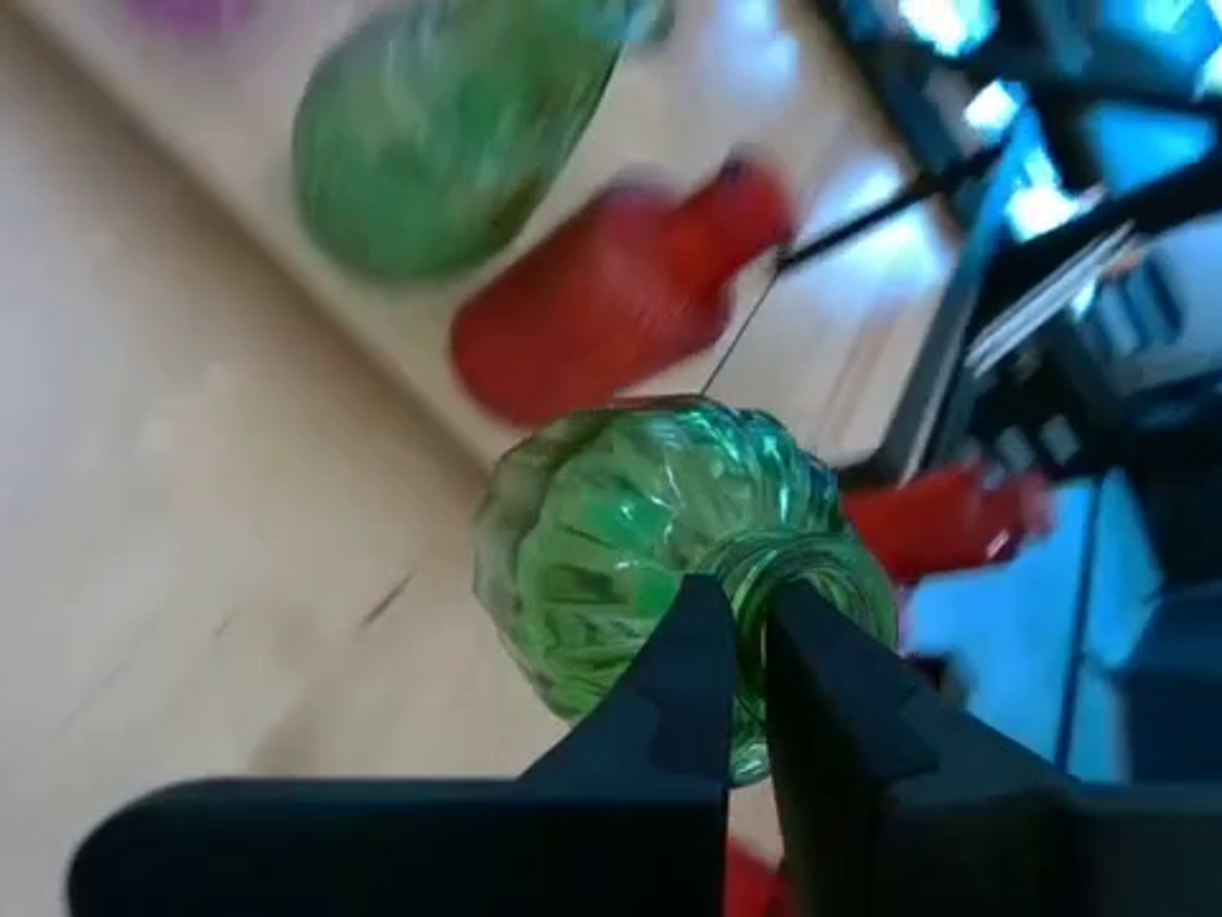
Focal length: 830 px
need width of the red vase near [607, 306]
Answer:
~5.6 cm
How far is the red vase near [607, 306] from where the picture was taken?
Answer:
~25.8 cm
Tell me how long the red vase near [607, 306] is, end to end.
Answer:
~13.0 cm
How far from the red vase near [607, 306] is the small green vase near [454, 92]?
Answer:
~7.4 cm
